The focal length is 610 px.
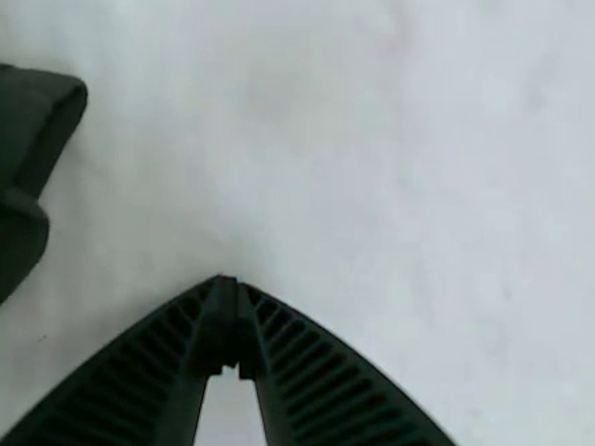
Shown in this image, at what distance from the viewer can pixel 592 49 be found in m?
0.11

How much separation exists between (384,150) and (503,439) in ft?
0.22

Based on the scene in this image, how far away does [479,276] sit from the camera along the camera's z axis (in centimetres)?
12.1

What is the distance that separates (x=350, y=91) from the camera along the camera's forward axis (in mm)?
111

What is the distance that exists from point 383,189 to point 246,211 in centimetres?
2.6

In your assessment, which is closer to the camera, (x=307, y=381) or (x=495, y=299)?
(x=307, y=381)

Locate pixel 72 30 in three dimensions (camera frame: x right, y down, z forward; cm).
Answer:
(-4.1, -3.5, 10.8)

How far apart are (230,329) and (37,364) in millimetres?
45

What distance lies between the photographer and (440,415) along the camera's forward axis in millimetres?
129

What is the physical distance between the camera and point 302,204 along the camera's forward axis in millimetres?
117

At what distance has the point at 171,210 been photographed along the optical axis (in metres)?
0.12

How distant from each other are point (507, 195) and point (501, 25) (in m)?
0.03

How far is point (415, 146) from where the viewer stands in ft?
0.37

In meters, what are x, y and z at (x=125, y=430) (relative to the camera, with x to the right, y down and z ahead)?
(-0.025, 0.030, 0.087)

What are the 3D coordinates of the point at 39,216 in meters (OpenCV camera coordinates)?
(-0.044, -0.001, 0.104)

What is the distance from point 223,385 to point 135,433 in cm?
4.1

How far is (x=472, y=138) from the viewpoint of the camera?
0.372ft

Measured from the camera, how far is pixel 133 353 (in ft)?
0.33

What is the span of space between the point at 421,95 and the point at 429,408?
64 mm

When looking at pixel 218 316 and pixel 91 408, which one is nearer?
pixel 91 408
